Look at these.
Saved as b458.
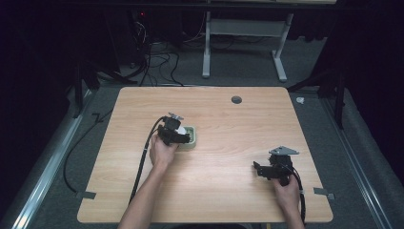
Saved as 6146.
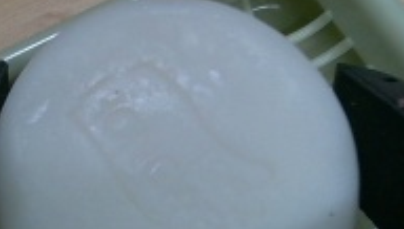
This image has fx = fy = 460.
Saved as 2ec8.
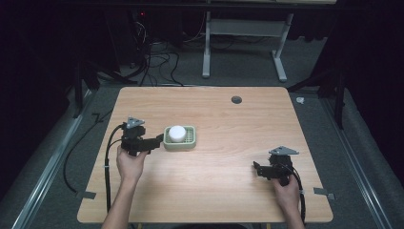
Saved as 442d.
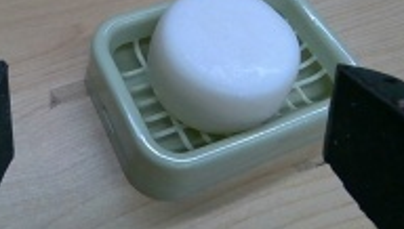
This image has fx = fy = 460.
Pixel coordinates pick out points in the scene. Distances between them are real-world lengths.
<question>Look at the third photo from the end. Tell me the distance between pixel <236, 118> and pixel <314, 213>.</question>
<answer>Approximately 0.017 m.</answer>
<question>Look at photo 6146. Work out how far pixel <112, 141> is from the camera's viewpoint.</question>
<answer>Approximately 0.066 m.</answer>
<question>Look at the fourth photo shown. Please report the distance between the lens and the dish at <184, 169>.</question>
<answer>Approximately 0.189 m.</answer>
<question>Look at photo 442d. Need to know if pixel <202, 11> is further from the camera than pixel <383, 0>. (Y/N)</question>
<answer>N.</answer>
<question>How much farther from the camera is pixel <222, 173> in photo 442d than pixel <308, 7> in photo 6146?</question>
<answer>0.085 m.</answer>
